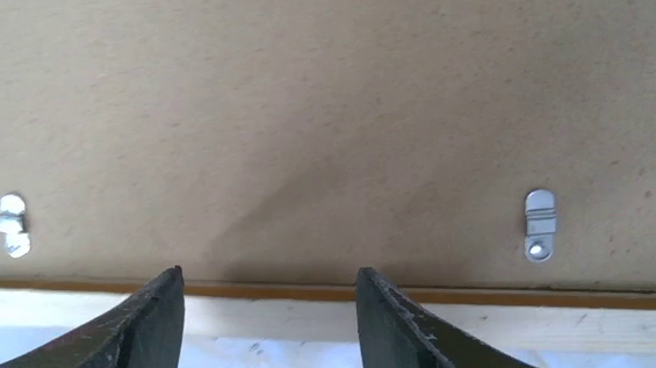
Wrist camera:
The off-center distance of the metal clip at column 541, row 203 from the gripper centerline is 3.0 inches right.
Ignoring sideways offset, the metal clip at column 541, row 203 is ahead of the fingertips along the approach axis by 0.5 inches.
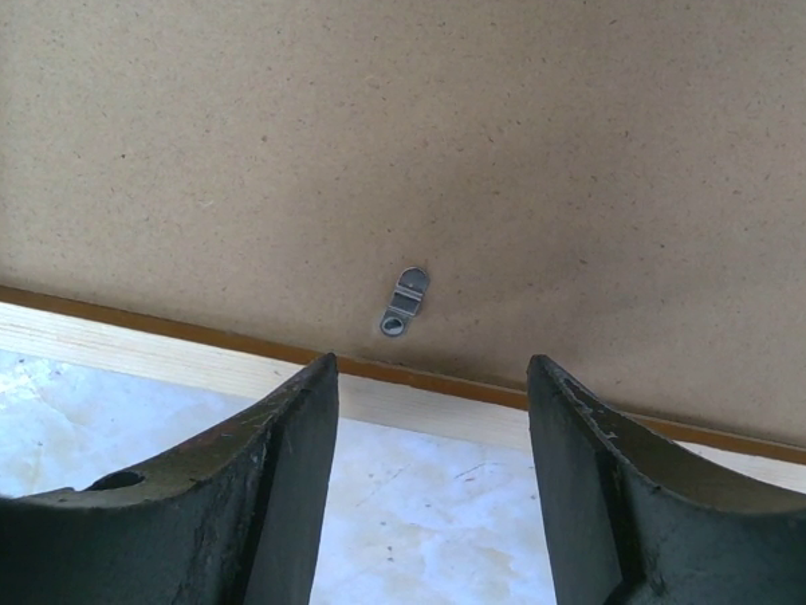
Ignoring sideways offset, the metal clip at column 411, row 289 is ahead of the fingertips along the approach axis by 0.9 inches.
